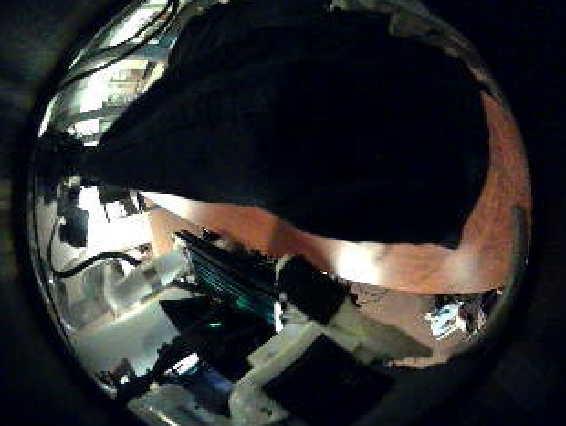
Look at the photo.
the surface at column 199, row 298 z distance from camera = 45 centimetres
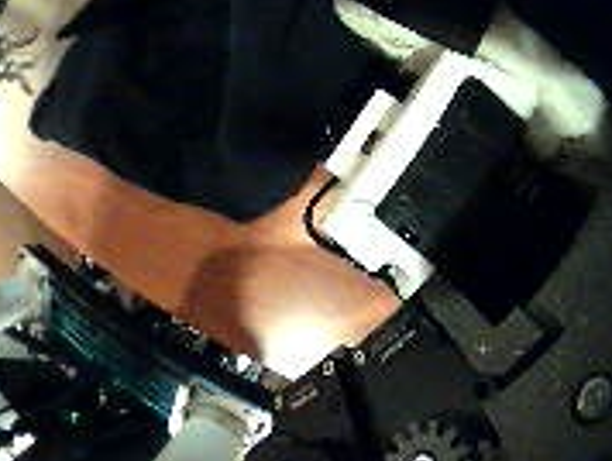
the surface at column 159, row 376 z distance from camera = 33 centimetres
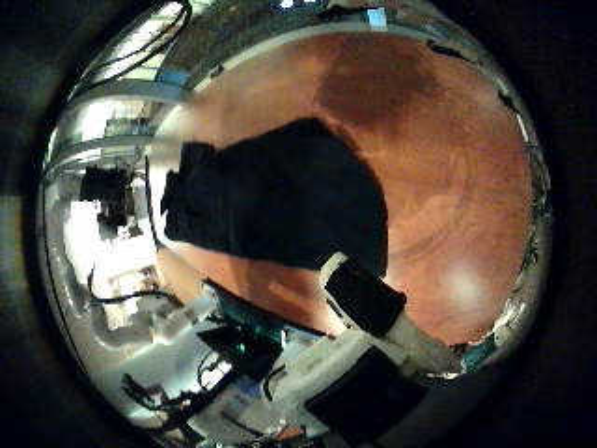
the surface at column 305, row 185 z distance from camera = 20 centimetres
